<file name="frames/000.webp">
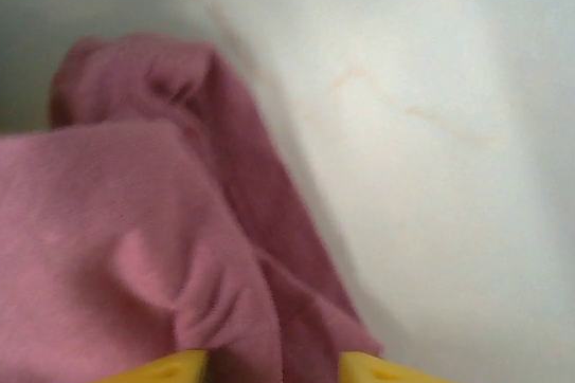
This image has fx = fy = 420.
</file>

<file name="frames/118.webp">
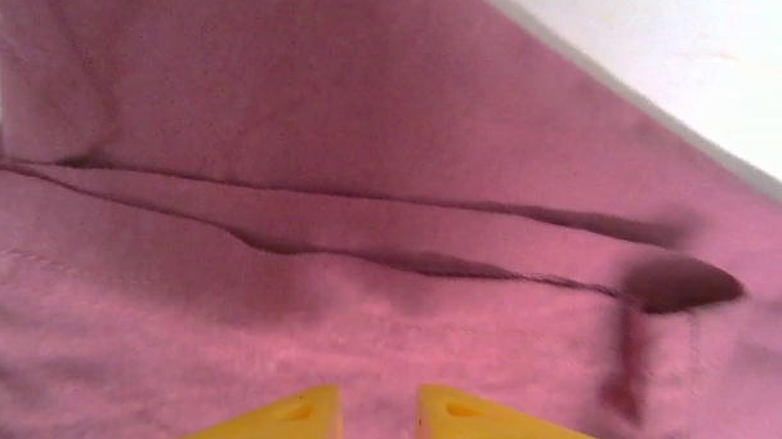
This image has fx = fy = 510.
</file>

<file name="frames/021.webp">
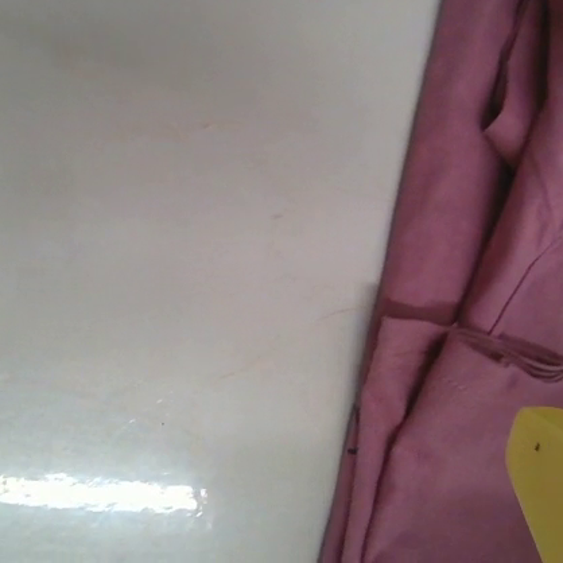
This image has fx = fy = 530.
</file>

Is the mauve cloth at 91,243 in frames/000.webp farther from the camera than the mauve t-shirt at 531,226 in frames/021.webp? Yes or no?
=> no
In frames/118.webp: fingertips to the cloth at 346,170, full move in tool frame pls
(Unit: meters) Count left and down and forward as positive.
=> +0.007, -0.032, +0.040
